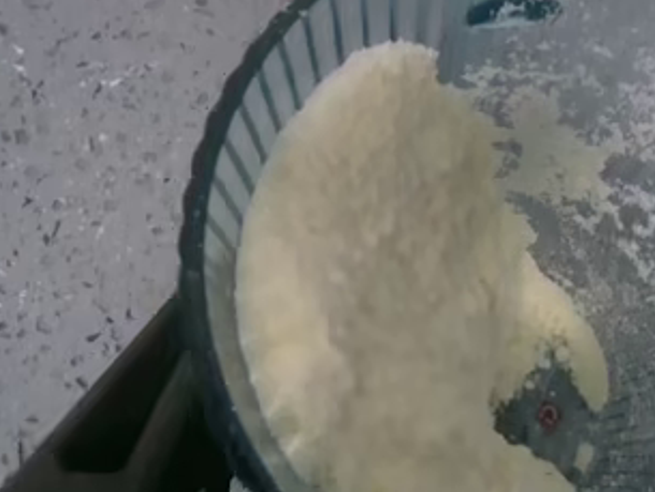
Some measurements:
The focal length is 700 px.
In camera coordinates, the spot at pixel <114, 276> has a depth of 181 millimeters.
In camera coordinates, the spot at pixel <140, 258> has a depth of 183 millimeters.
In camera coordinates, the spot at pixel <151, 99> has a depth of 199 millimeters.
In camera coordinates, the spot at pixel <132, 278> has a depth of 181 millimeters.
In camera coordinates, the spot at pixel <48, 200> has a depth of 189 millimeters.
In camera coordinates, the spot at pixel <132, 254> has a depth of 183 millimeters.
